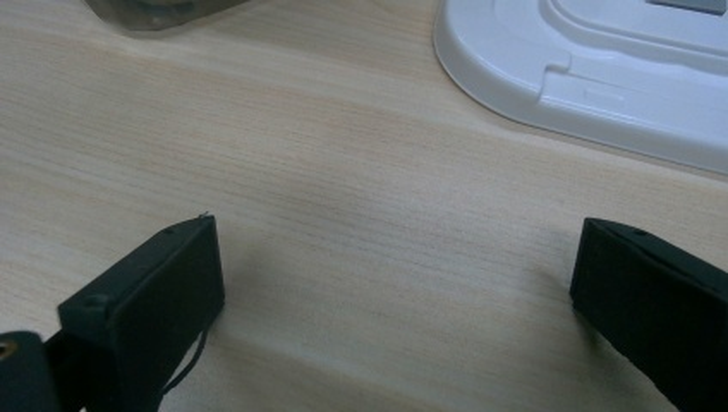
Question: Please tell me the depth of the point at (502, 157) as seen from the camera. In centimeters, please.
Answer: 11.8

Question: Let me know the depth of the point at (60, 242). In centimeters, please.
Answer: 10.4

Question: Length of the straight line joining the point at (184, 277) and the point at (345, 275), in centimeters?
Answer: 4.2

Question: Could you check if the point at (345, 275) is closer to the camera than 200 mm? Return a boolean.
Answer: true

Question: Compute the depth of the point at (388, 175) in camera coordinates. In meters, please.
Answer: 0.114

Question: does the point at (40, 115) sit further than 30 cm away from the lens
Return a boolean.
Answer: false

